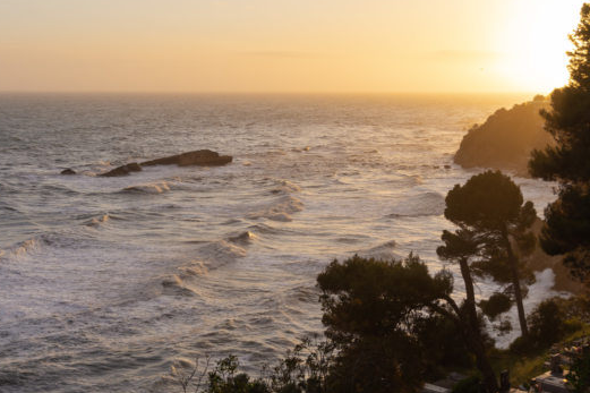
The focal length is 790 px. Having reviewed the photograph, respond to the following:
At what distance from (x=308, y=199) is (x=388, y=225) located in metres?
14.9

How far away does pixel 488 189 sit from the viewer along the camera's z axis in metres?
27.3

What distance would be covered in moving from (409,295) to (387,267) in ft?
3.63

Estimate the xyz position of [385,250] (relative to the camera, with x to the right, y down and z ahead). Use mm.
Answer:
(5566, 3321, 48364)

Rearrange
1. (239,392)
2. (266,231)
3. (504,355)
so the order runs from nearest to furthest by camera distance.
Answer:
1. (239,392)
2. (504,355)
3. (266,231)

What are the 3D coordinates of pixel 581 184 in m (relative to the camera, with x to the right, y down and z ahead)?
(9.62, -0.41, 26.10)

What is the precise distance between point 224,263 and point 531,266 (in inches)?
703

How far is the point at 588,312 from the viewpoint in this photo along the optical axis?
1079 inches

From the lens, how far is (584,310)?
1083 inches

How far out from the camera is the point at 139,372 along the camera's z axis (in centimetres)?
2943

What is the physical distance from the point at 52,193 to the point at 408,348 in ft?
188

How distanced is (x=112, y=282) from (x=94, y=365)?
12208 mm

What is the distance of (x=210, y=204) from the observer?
6953cm

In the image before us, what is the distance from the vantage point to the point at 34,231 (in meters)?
56.2

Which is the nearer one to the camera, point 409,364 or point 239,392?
point 239,392

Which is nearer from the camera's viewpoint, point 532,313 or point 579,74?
point 579,74

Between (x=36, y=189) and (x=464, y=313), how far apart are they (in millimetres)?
59077

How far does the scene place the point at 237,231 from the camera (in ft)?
183

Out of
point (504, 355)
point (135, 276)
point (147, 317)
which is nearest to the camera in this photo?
point (504, 355)

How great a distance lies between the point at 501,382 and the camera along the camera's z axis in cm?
2321

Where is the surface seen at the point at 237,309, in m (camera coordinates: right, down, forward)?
(-2.68, 5.28, 37.37)

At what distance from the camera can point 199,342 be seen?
32.6m
